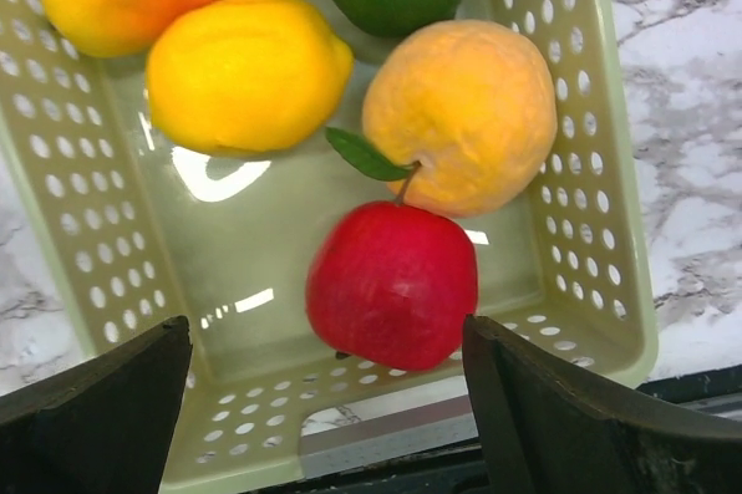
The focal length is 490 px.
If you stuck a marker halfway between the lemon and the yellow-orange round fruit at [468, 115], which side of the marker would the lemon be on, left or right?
Left.
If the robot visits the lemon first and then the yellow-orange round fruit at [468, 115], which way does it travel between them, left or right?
Right.
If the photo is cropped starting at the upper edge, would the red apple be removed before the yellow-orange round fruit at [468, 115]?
No.
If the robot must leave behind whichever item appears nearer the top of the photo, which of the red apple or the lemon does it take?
The red apple.
